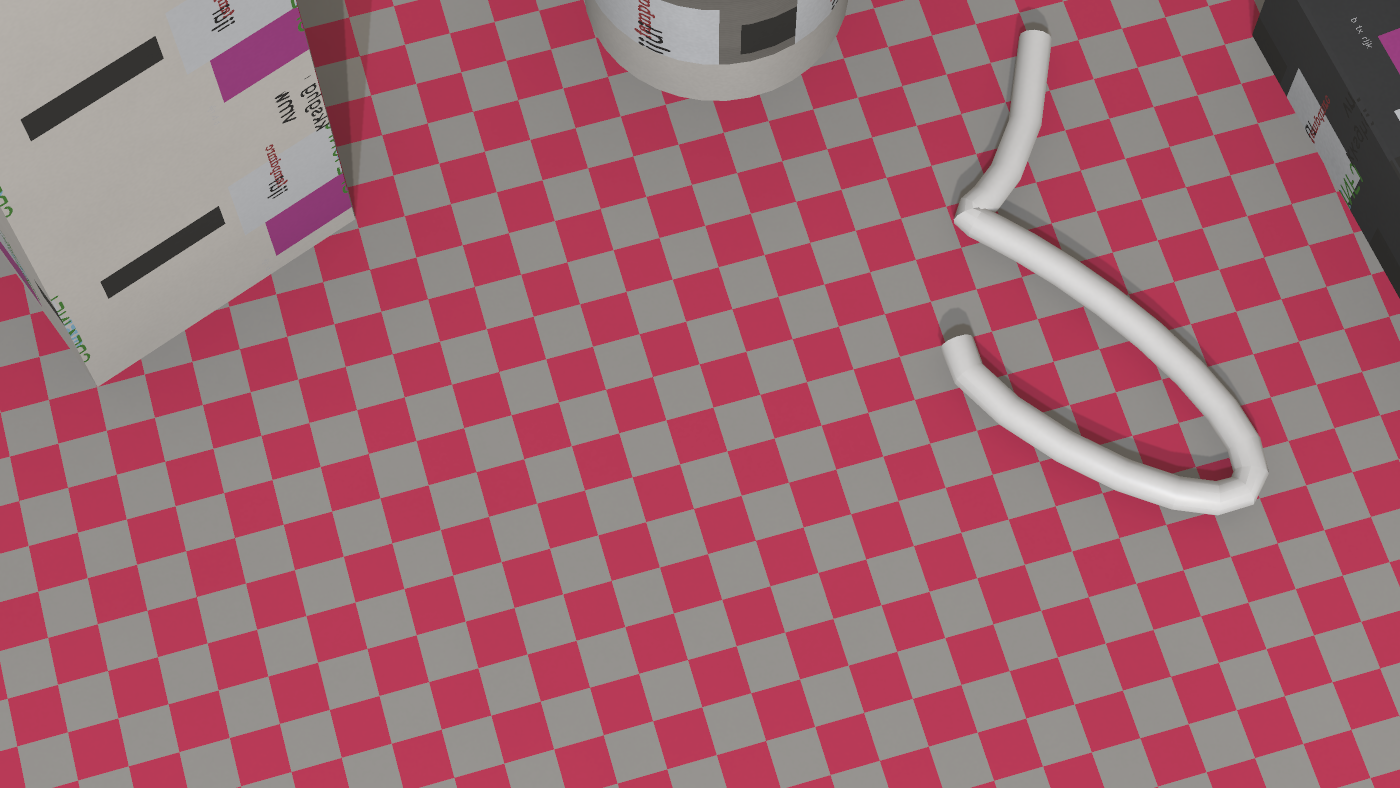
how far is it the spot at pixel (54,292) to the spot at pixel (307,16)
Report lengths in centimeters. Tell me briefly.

Close to 9.9 cm.

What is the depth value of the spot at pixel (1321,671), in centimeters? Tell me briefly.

The spot at pixel (1321,671) sits about 50.3 cm away.

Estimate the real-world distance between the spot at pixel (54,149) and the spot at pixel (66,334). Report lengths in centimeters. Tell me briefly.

Looks like 6.8 cm.

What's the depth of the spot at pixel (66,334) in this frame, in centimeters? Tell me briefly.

It's 50.9 cm away.

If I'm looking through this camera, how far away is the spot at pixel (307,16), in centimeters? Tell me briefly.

Looks like 55.6 cm.

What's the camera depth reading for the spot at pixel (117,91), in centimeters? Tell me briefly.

Maybe 44.7 cm.

